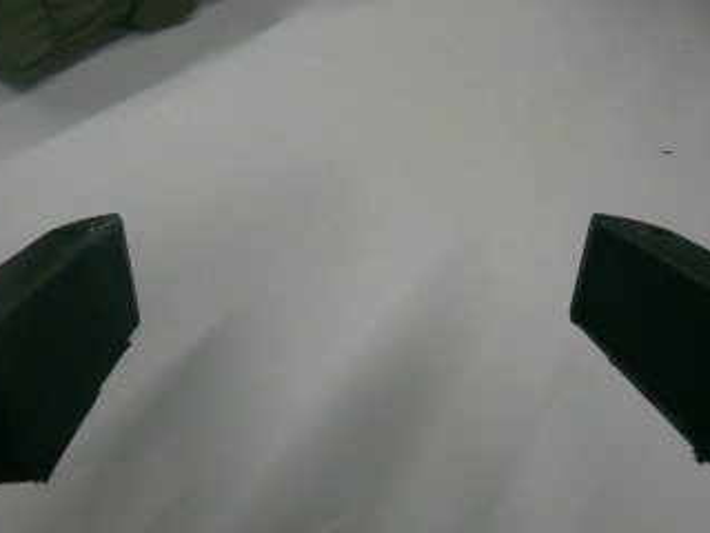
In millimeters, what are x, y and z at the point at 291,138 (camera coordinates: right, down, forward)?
(-21, -41, 155)

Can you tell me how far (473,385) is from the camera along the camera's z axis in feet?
0.433

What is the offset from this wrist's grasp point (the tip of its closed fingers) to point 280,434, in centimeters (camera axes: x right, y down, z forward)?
(-1.7, 4.4, 0.4)

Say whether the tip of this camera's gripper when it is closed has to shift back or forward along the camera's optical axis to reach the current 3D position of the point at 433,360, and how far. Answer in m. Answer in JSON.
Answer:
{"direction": "forward", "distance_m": 0.024}

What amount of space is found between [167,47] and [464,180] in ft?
0.363

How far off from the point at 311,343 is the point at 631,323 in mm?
72

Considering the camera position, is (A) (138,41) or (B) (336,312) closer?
(B) (336,312)

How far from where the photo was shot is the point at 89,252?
0.229 feet

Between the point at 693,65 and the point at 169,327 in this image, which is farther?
the point at 693,65

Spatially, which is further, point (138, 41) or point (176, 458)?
point (138, 41)

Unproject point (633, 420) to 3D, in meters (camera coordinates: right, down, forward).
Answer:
(0.079, 0.044, 0.141)

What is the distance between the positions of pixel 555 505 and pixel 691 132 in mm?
182

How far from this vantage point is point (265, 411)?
113 millimetres

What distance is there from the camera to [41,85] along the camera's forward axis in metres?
0.139

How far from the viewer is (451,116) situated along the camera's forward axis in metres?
0.181

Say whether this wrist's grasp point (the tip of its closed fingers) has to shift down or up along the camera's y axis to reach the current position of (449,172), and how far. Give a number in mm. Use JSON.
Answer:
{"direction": "up", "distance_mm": 28}

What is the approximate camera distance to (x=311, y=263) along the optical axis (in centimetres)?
13.6

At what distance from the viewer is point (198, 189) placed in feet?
0.448

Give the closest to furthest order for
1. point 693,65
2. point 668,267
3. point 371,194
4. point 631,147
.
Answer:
point 668,267, point 371,194, point 631,147, point 693,65

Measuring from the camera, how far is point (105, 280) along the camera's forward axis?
0.073 meters

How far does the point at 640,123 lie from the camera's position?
212mm

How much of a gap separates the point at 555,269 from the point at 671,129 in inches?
4.33

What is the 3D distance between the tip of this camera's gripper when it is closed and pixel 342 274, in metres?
0.030

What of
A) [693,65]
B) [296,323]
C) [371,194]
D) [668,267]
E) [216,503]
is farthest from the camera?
[693,65]

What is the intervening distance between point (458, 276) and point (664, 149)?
0.126 meters

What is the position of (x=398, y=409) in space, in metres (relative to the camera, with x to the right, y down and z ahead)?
(0.011, 0.036, 0.123)

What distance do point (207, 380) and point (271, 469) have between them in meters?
0.025
